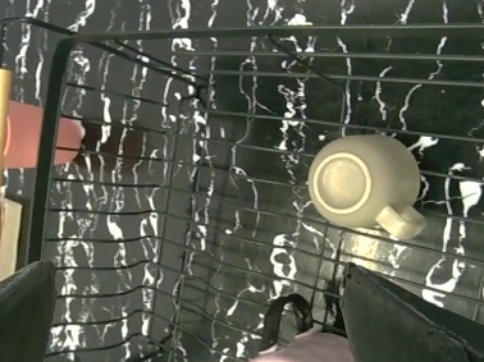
To reach the pink cup seen at (23,117), the beige cup seen at (365,175) would have to move horizontally in the image, toward the left.
Distance to the camera of the beige cup seen at (365,175), compared with the pink cup seen at (23,117): closer.
Vertical direction in the photo, the pink cup seen at (23,117) to the beige cup seen at (365,175): down.
